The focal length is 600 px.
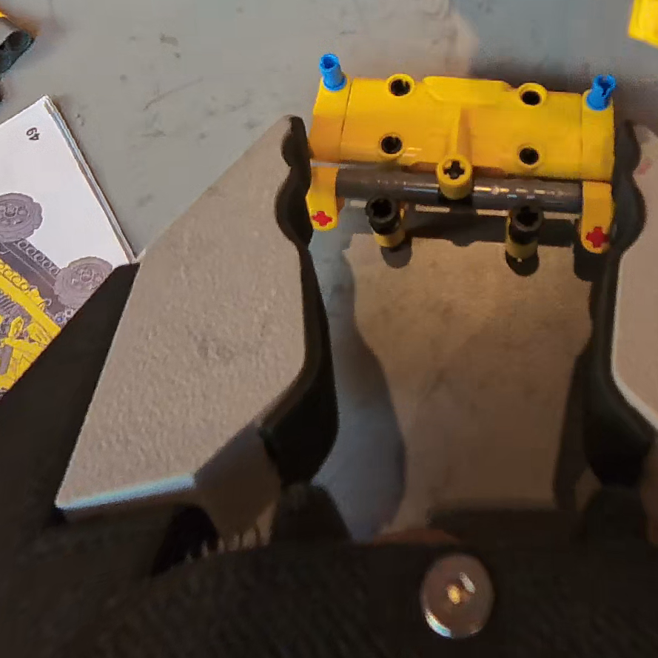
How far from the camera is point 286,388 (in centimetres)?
7.8

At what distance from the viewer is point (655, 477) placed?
6.7cm

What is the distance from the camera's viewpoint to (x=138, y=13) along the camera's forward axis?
0.577 feet

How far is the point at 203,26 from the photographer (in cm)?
17.1

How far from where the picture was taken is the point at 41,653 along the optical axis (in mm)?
64

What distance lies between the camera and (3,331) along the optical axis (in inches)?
7.00

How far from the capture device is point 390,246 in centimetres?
14.5
